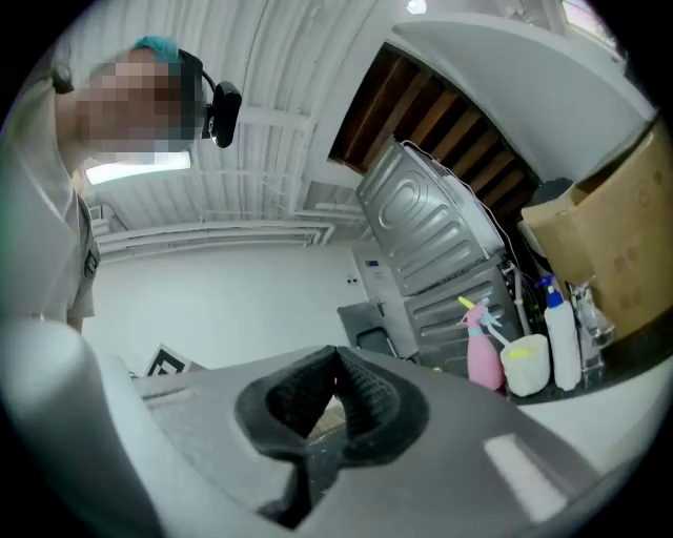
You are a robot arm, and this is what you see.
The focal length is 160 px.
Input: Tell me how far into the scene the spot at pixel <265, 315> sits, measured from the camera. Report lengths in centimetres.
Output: about 183 cm
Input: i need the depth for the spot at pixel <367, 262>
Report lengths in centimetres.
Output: about 289 cm
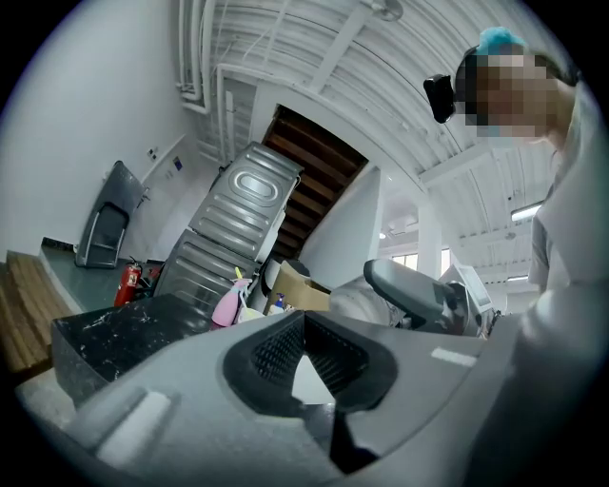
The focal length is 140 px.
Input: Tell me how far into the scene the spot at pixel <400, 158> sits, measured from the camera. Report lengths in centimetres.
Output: about 150 cm
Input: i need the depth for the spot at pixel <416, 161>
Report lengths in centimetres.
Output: about 144 cm
